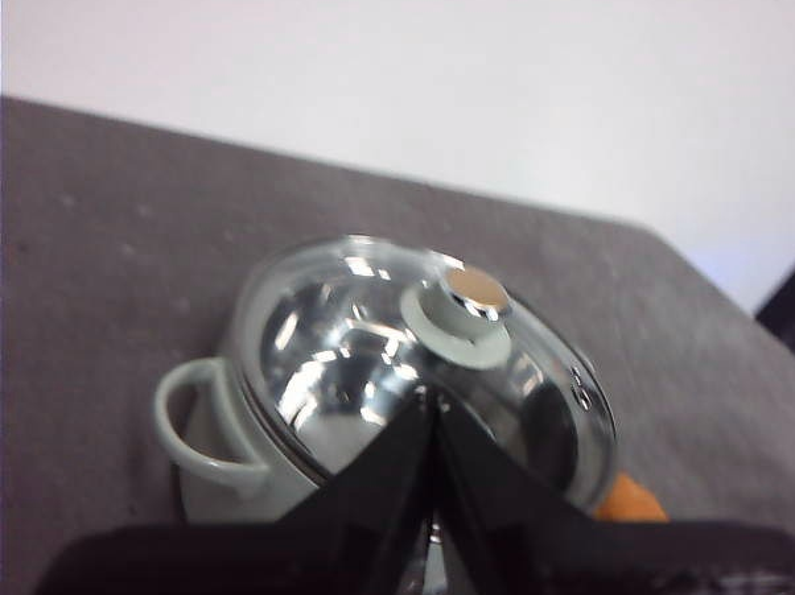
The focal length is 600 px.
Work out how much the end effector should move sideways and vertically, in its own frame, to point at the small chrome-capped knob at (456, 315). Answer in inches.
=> 0.5 inches to the right / 2.1 inches down
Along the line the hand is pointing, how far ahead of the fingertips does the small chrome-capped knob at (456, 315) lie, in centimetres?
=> 17.5 centimetres
